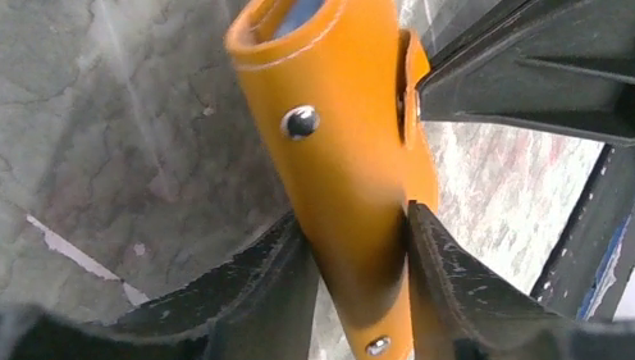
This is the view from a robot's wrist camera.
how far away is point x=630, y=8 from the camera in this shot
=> 156 millimetres.
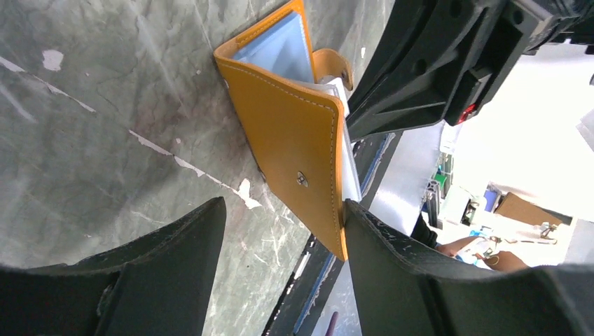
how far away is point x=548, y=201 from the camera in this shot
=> 2067 millimetres.
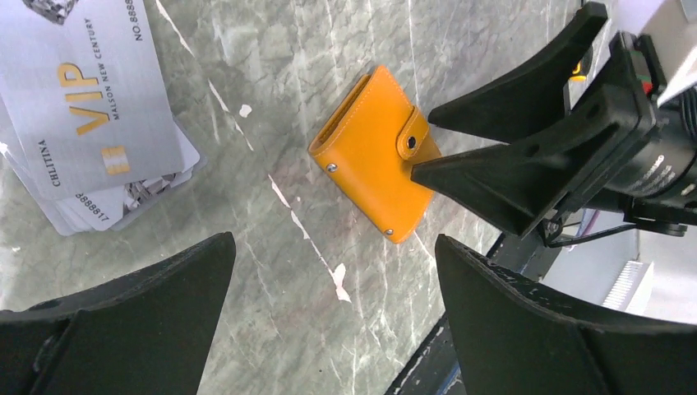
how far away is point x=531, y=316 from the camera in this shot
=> 72 millimetres.
